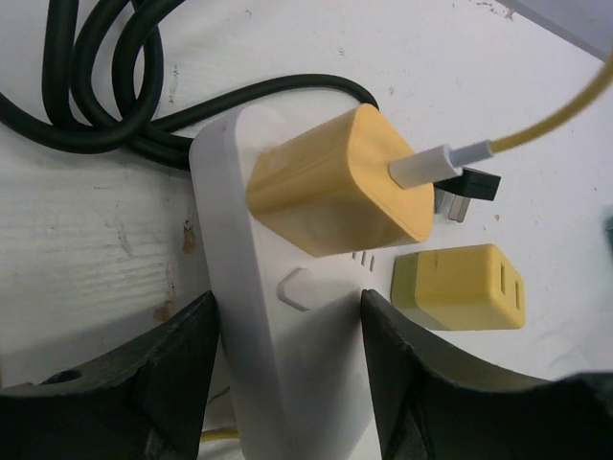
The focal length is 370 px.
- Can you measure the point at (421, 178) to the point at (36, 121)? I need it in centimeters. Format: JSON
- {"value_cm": 12.2}
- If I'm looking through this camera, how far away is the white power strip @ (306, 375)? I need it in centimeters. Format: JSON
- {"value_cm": 12.5}
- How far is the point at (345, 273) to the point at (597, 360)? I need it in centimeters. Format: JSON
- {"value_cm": 40.3}
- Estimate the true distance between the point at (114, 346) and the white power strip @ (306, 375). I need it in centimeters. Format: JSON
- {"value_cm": 7.2}
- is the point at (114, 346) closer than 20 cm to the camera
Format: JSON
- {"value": true}
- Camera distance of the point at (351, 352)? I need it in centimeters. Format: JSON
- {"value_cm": 14.3}
